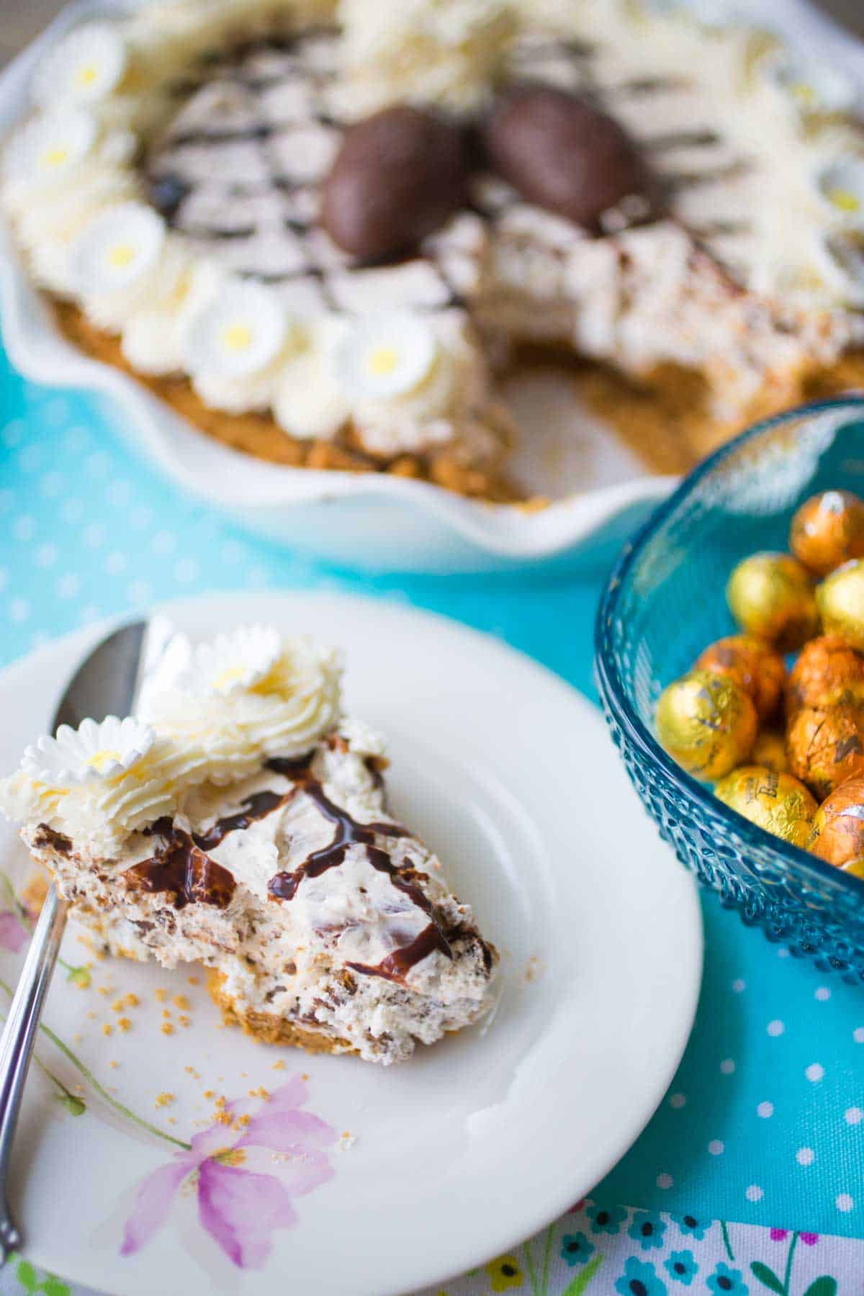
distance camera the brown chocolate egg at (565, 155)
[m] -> Approximately 0.474 m.
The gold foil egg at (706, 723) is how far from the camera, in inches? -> About 12.8 in.
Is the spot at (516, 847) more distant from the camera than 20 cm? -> yep
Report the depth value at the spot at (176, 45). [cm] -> 50.5 cm.
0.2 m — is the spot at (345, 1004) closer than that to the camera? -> nope
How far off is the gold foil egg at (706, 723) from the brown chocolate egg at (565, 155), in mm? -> I'd say 213 mm.
